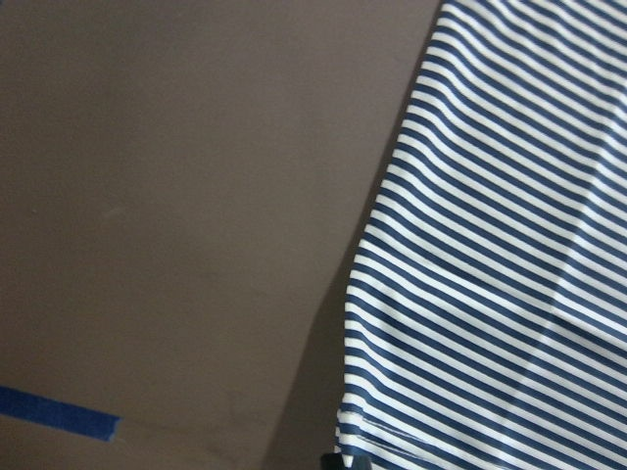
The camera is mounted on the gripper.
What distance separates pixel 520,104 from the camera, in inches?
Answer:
7.6 in
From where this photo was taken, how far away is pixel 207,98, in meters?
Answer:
0.177 m
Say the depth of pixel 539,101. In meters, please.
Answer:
0.193 m
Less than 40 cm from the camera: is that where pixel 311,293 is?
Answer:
yes
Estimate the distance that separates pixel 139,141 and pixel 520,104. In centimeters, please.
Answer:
15.6 cm
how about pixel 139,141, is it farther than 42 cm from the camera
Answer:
no
